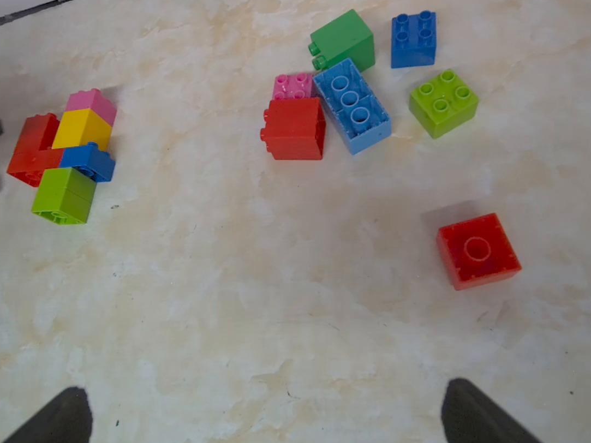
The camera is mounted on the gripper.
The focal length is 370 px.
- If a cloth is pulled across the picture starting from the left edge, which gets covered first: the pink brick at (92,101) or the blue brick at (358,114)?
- the pink brick
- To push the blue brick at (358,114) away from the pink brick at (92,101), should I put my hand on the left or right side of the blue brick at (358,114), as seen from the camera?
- left
